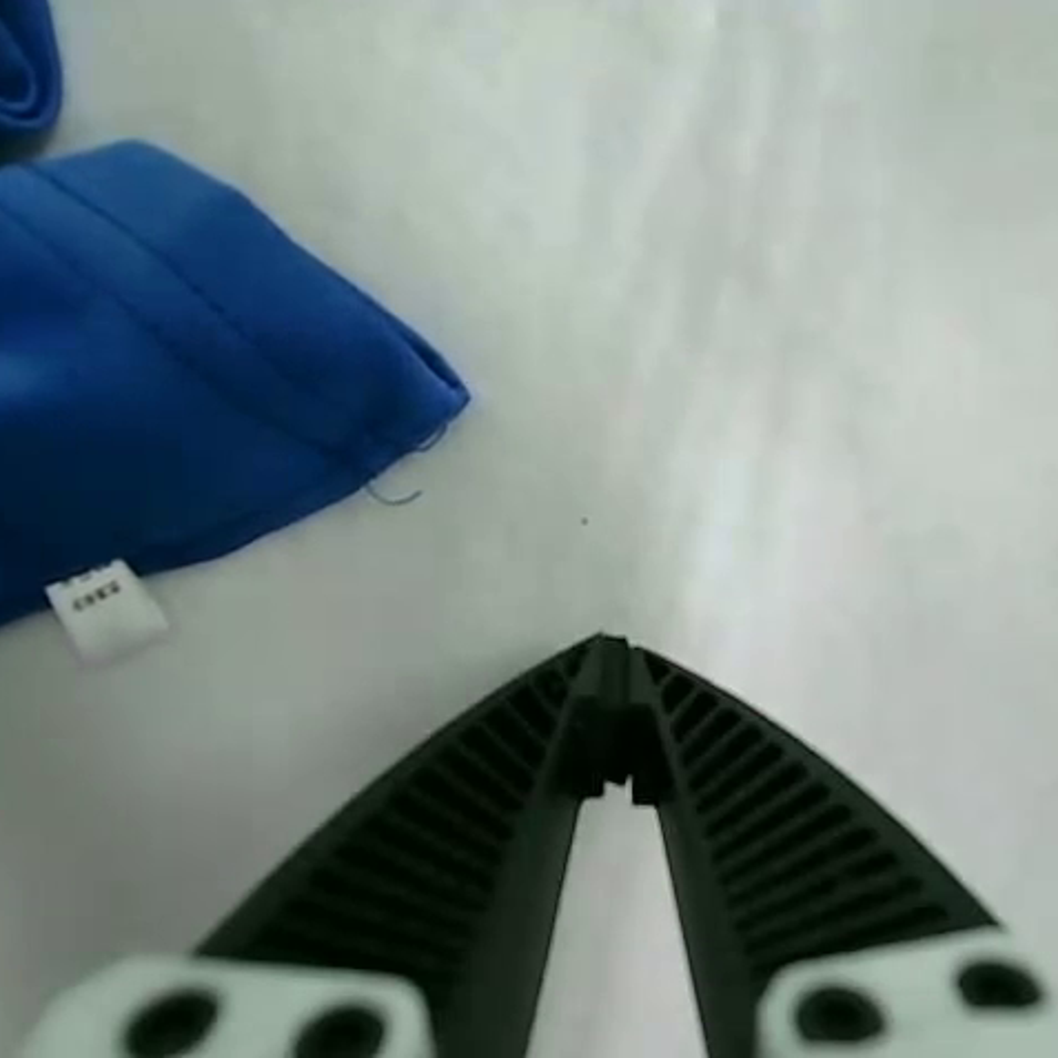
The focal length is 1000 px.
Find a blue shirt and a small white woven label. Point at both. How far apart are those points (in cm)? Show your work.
Blue shirt: pixel (147, 393), depth ≈ 10.9 cm
Small white woven label: pixel (98, 611), depth ≈ 14.0 cm
Difference across the image ≈ 3.5 cm
Depth difference = 14.0 - 10.9 = 3.1 cm
Distance = sqrt(difference across the image^2 + depth difference^2) = sqrt(3.5^2 + 3.1^2) = 4.7 cm
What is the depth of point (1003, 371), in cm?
12.6
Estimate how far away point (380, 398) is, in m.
0.120
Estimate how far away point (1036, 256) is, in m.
0.124
